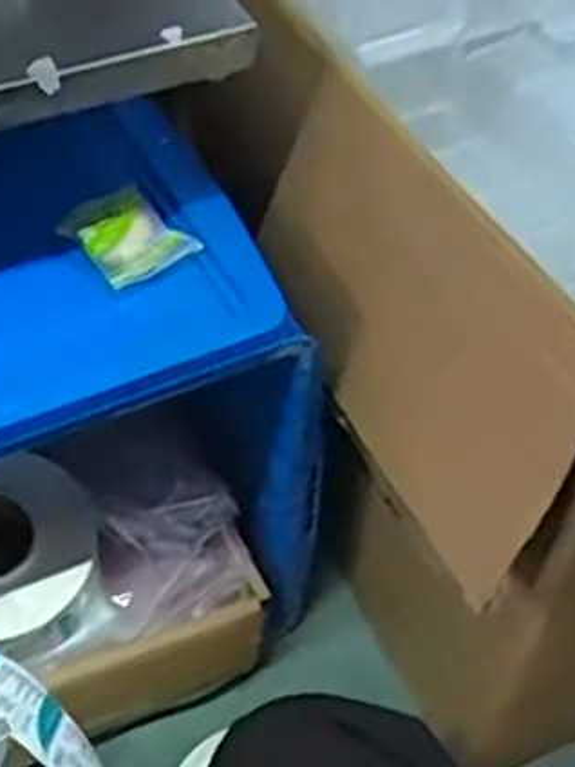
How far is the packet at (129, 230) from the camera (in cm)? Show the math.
Endpoints: (56, 229), (203, 247)
Physical size: about 11.1 cm
Size in the image = sqrt((203 - 56)^2 + (247 - 229)^2) = 148 px
Focal length: about 1040 px
Depth = focal length * physical size / size in the image = 1040 * 11.1 / 148 = 78.0 cm
